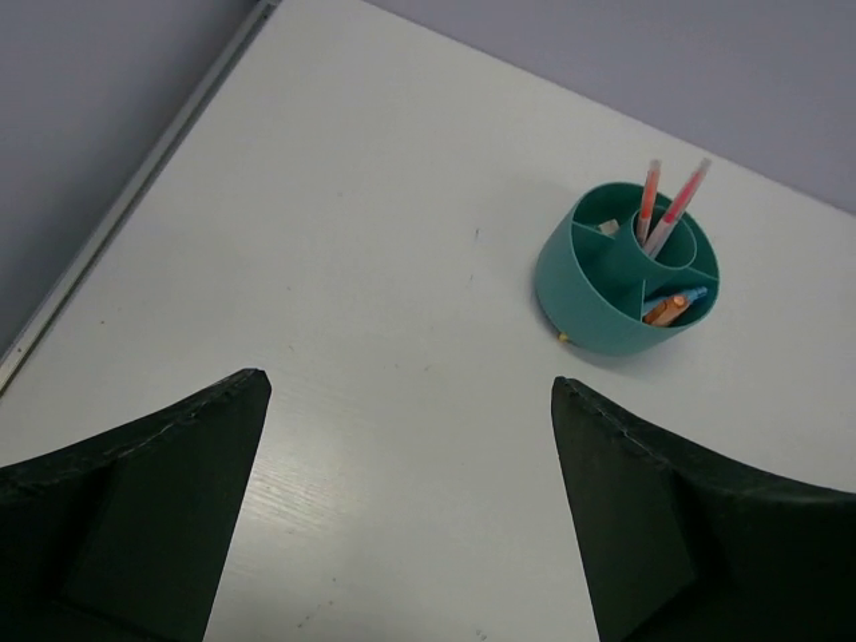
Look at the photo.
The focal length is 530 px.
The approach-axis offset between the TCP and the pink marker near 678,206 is 26.7 cm.
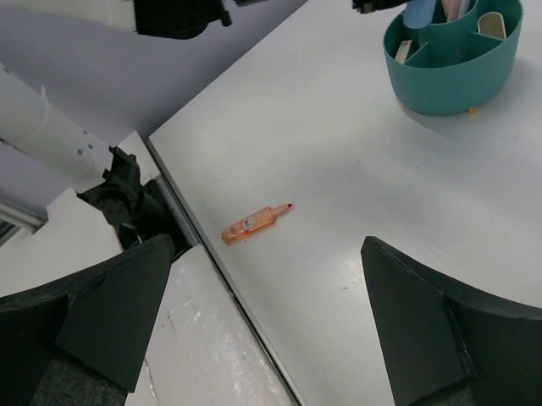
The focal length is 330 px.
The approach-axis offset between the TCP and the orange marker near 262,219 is 20.0 cm.
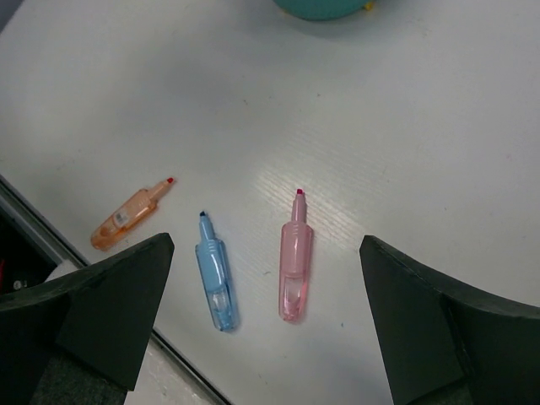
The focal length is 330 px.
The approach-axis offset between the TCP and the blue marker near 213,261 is 7.2 cm.
